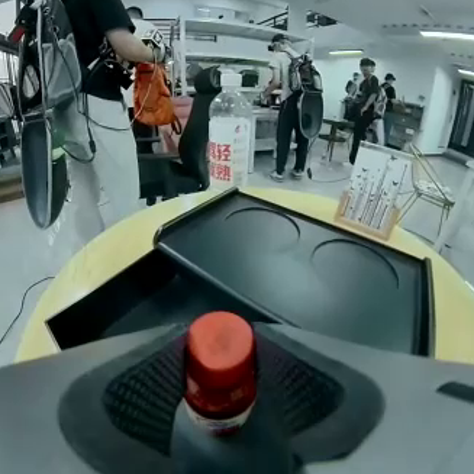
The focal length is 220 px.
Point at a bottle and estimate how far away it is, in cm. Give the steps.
Position in the image: (229, 113)
Endpoints: (209, 130), (250, 130)
Size in pixels = 250 - 209 = 41 px
Physical size ≈ 5.9 cm
Depth = focal length · physical size / size in pixels = 220 · 5.9 / 41 = 31.7 cm
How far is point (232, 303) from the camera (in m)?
0.163
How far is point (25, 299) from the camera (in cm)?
97.0
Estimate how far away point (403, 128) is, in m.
4.399
